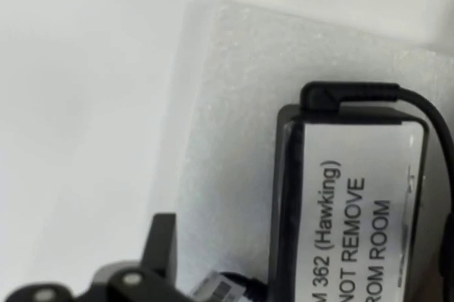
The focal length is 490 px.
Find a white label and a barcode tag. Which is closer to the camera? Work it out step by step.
White label: at (361, 157), depth ≈ 17.5 cm
Barcode tag: at (215, 286), depth ≈ 21.4 cm
Comparison: 17.5 < 21.4
Answer: white label
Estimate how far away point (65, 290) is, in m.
0.11
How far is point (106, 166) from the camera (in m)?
0.21
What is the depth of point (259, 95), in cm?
19.8
